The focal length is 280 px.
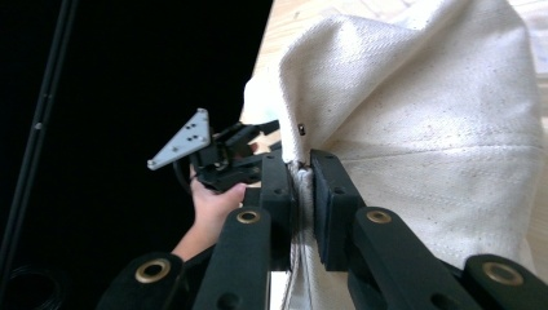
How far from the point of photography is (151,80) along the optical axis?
106.2 centimetres

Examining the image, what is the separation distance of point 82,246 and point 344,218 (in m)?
1.289

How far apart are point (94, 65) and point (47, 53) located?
5.11 inches

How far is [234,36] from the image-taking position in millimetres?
1192

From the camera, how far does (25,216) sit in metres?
0.953

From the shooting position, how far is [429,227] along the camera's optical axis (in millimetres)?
159

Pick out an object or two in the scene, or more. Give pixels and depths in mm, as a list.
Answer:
- cloth (414, 129): 165 mm

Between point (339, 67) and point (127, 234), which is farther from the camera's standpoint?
point (127, 234)

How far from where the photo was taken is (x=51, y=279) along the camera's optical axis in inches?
41.28

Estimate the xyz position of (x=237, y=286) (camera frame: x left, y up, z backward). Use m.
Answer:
(0.006, -0.024, -0.051)

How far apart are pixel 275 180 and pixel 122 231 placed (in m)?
1.249

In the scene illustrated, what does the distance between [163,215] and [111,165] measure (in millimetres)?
297

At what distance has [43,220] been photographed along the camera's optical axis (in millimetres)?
984

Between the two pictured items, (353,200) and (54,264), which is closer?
(353,200)

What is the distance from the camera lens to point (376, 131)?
17.0 centimetres

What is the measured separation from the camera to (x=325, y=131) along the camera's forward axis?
15.0 cm

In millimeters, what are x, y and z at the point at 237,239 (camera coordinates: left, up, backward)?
(8, -19, -64)

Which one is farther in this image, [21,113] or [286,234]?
[21,113]
